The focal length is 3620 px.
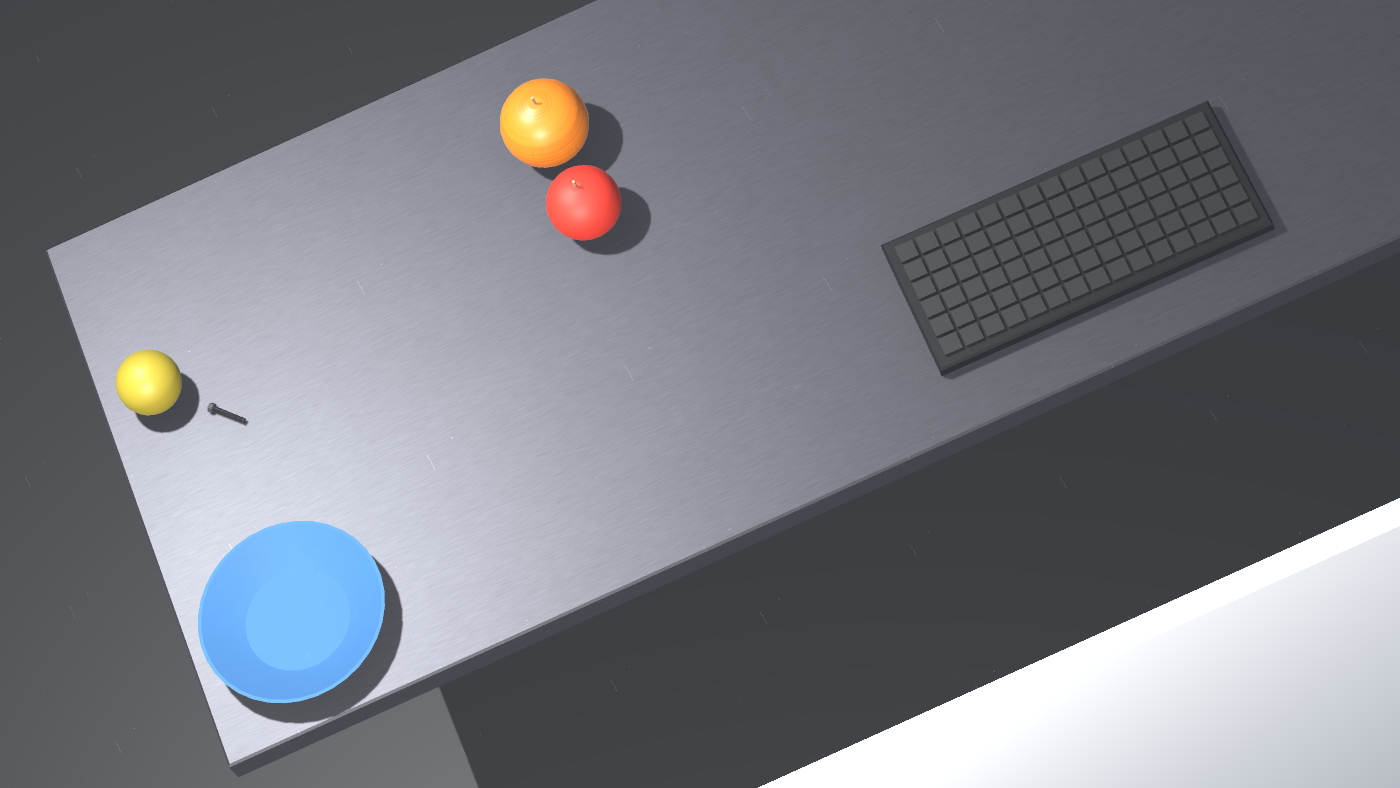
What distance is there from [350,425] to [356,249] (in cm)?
16.8

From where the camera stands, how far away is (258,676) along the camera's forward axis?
3003mm

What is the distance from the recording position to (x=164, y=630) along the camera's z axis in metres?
4.02

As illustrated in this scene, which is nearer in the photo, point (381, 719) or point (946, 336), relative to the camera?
point (946, 336)

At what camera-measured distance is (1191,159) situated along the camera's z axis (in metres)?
3.03

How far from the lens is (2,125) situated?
14.213 ft

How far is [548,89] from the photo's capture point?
10.209ft

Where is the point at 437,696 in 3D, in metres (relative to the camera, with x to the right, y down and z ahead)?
(-0.284, 0.328, 3.921)

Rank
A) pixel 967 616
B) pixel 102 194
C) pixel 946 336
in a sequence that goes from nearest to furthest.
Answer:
pixel 946 336 < pixel 967 616 < pixel 102 194

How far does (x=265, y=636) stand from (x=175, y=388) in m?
0.24

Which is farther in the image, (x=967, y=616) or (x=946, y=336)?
(x=967, y=616)

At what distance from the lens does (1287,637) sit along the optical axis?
9.265 ft

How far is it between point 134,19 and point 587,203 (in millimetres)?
1440

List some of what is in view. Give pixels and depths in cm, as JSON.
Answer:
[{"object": "bolt", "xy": [216, 409], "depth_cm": 311.9}, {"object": "keyboard", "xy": [1076, 237], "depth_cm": 301.4}]

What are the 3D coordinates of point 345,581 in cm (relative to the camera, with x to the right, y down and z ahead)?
(-29.6, 15.7, 302.8)

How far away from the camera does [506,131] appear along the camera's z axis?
3.12m

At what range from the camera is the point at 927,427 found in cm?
298.9

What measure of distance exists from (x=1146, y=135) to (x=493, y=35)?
1370 mm
